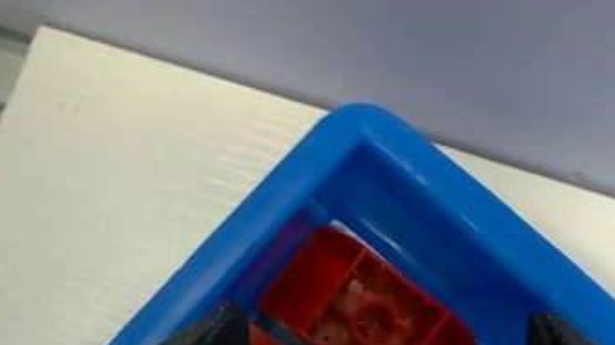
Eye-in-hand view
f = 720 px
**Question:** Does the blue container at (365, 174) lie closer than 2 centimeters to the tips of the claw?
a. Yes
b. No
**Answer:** b

